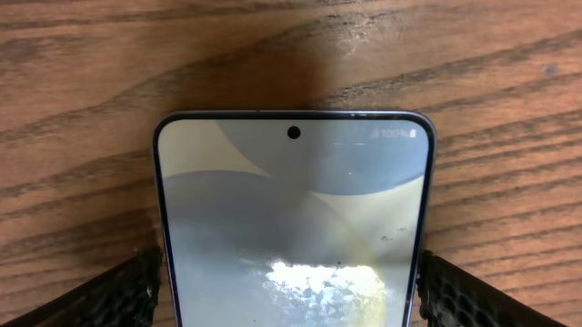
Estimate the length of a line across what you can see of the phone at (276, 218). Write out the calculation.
Real size ≈ 8.1 cm
Endpoints: (162, 218), (423, 218)
Size in the image = 423 − 162 = 261 px
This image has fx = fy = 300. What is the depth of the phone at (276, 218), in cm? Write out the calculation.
Depth = focal length × real size / size in the image = 300 × 8.1 / 261 = 9.3 cm
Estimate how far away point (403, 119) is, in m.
0.084
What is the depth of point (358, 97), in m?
0.083
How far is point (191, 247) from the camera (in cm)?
9.1
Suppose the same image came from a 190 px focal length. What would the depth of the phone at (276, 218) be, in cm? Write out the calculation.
Depth = focal length × real size / size in the image = 190 × 8.1 / 261 = 5.9 cm
